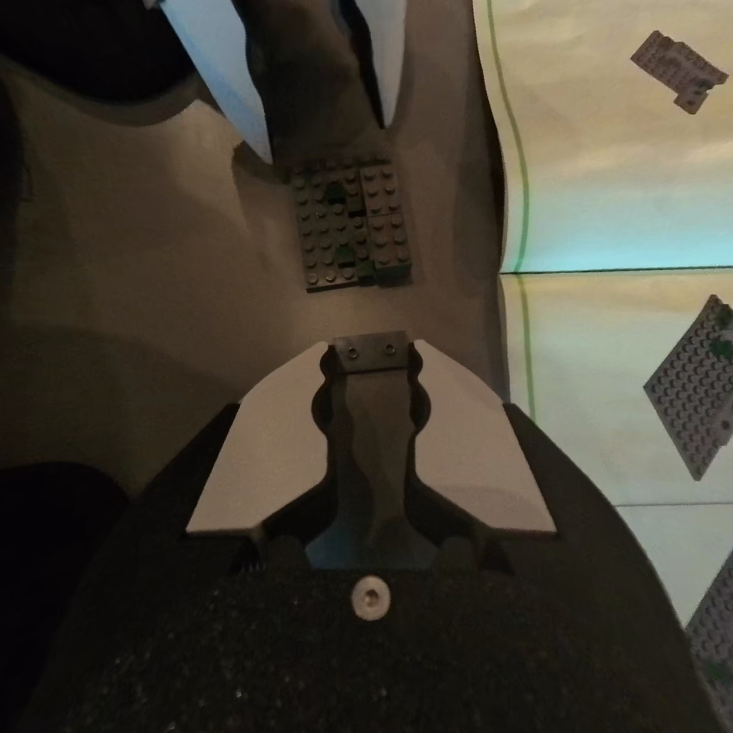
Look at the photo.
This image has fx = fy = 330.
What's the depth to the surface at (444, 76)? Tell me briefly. Its depth is about 16.9 cm.
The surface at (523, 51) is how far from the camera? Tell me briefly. Maybe 16.5 cm.
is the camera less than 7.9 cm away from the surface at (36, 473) nope
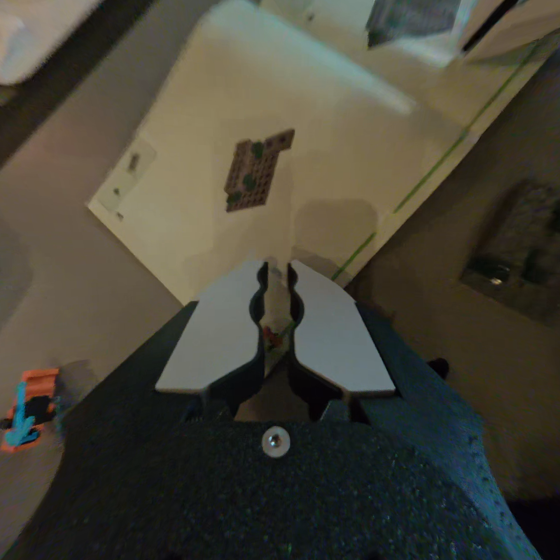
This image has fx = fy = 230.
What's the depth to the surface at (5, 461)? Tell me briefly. Its depth is about 15.6 cm.
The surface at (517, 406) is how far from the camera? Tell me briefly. Maybe 12.3 cm.
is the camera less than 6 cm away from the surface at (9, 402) nope
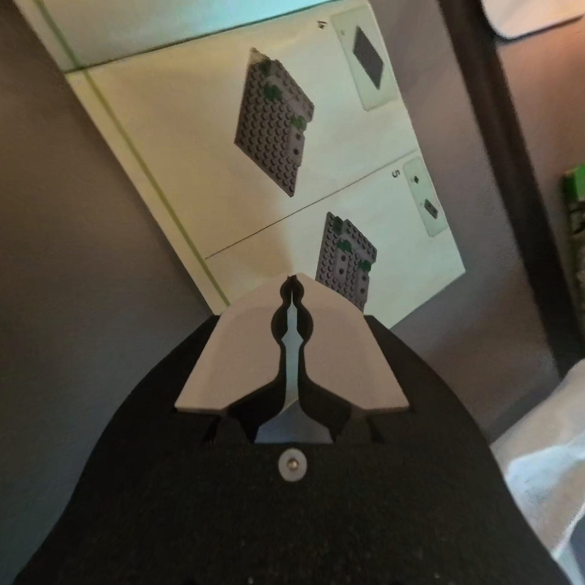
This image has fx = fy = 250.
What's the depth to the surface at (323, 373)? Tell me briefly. Its depth is about 7.3 cm.
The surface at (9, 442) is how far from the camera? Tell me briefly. Maybe 11.1 cm.
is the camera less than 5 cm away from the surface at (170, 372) nope
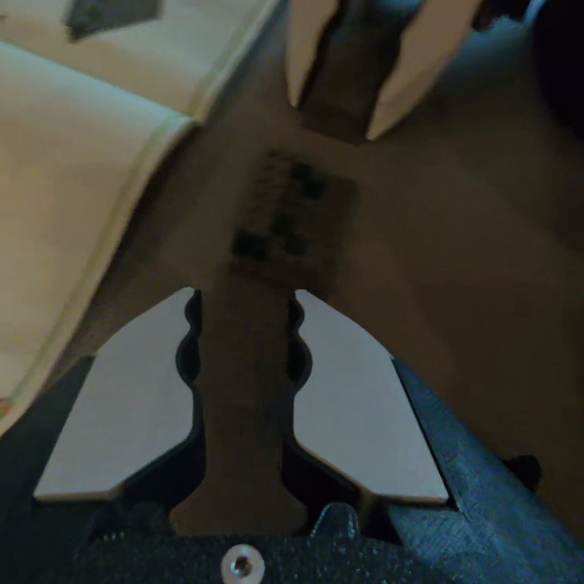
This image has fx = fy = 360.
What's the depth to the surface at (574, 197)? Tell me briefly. Its depth is about 20.5 cm.
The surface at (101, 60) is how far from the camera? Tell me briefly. Maybe 19.9 cm.
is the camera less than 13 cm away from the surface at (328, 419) yep
